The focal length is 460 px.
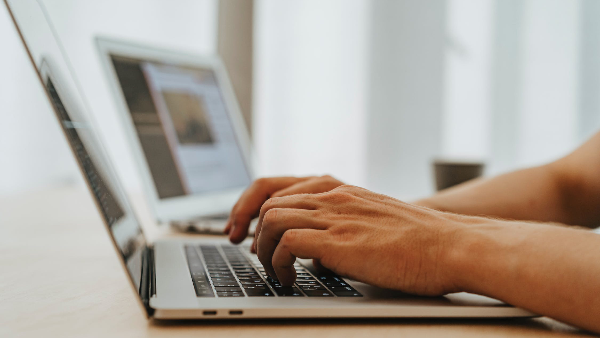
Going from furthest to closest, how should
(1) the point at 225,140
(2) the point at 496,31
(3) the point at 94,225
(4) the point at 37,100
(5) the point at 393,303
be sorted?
(2) the point at 496,31 > (4) the point at 37,100 > (1) the point at 225,140 > (3) the point at 94,225 > (5) the point at 393,303

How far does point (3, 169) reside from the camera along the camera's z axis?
1.69 metres

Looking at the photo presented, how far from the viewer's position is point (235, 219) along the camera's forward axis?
0.61 metres

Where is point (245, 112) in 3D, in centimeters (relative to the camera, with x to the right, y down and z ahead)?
(-25, -26, 215)

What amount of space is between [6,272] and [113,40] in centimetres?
54

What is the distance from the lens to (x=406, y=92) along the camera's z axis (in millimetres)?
2312

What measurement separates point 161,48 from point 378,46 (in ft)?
4.96

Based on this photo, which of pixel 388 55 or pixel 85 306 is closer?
pixel 85 306

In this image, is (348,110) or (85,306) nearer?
(85,306)

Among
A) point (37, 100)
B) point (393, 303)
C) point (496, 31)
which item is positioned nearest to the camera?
point (393, 303)

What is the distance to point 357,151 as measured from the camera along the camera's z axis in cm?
231

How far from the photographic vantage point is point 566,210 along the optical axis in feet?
2.62

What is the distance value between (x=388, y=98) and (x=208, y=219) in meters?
1.55

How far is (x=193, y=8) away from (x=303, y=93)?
0.68 metres

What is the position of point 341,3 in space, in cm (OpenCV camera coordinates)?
(21, -82, 230)

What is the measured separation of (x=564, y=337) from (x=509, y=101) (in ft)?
6.68

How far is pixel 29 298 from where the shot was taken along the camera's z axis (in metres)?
0.42

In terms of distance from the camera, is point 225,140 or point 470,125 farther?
point 470,125

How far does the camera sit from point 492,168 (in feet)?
7.28

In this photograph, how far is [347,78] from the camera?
2.30 m

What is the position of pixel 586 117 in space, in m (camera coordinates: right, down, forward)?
(1.27, -0.23, 2.06)

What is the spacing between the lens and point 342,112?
7.57ft

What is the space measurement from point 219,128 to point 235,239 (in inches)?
21.5
